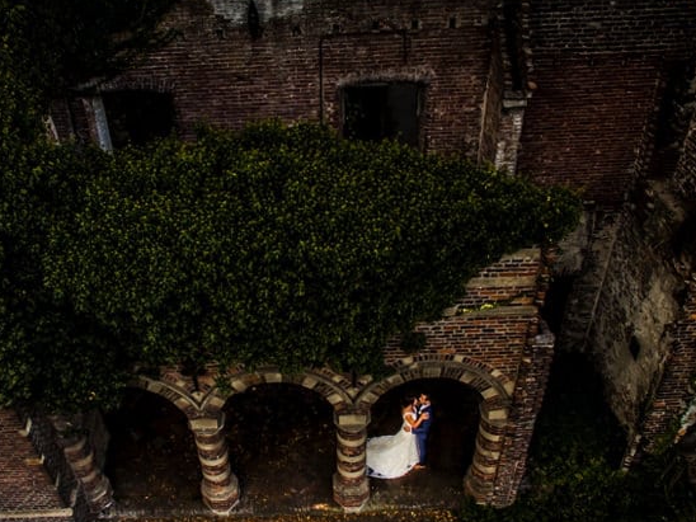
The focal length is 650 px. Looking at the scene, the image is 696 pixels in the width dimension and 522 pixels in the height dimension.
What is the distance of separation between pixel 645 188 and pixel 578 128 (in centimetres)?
184

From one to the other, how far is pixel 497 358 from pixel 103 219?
5945mm

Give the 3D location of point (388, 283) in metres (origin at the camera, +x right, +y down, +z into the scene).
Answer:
(0.48, 0.28, 8.01)

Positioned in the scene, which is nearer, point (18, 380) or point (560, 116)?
point (18, 380)

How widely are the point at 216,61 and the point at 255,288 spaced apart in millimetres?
5866

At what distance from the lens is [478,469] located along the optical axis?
1142 cm

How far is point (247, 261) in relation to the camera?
775cm

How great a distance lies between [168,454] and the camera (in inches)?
493

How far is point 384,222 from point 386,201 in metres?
0.39

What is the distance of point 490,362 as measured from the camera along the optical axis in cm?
982

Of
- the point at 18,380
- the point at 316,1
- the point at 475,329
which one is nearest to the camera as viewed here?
the point at 18,380

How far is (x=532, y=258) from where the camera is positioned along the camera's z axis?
868 cm

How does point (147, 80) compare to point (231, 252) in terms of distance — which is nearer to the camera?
point (231, 252)

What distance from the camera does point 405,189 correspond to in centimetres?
832

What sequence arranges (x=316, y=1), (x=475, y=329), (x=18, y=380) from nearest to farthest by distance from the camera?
(x=18, y=380) < (x=475, y=329) < (x=316, y=1)

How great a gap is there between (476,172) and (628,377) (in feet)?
19.0

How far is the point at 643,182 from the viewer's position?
11.7m

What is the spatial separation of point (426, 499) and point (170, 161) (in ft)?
25.0

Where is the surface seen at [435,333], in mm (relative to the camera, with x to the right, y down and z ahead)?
(1237, 1042, 9344)

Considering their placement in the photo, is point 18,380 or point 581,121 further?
point 581,121

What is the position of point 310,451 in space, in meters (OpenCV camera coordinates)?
(-0.75, 3.78, 12.67)

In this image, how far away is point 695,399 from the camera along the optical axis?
10.7 m

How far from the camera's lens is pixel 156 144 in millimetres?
9100
